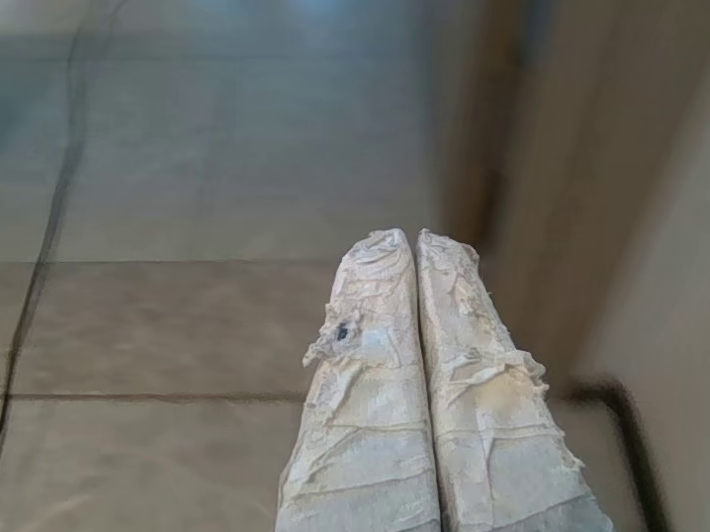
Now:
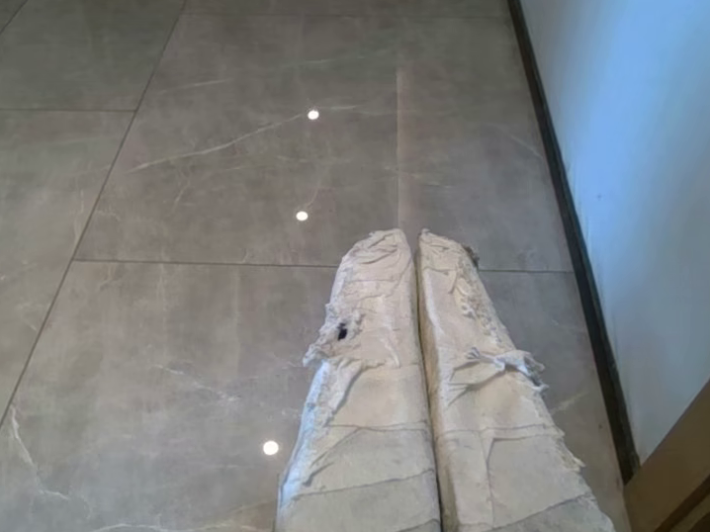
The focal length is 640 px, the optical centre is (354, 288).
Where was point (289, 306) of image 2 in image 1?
[98, 293]
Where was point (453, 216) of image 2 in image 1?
[257, 188]
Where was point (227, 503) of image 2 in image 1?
[46, 486]
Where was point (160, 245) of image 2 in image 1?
out of view
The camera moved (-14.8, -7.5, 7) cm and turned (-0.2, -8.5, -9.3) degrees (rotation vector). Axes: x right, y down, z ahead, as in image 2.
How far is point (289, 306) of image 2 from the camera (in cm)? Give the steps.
Same point in image 1: (98, 293)
Lens distortion: small
Corrected for the turn = (98, 293) rotated by (0.2, 8.5, 9.3) degrees = (205, 259)
Parallax in x = 205 - 289 = -84 px
Pixels from centre = 205 - 354 = -149 px
Depth = (focal length * move right - pixels from centre * move ahead) / parallax = (640 * (-14.8) - (-149) * 7) / (-84) = (-9472 - (-1043)) / (-84) = -8429 / (-84) = 100.3 cm
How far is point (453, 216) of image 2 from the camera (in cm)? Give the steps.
Same point in image 1: (257, 188)
Lens distortion: small
Corrected for the turn = (257, 188) rotated by (0.2, 8.5, 9.3) degrees = (370, 180)
Parallax in x = 370 - 453 = -83 px
Pixels from centre = 370 - 354 = 16 px
Depth = (focal length * move right - pixels from centre * move ahead) / parallax = (640 * (-14.8) - 16 * 7) / (-83) = (-9472 - 112) / (-83) = -9584 / (-83) = 115.5 cm
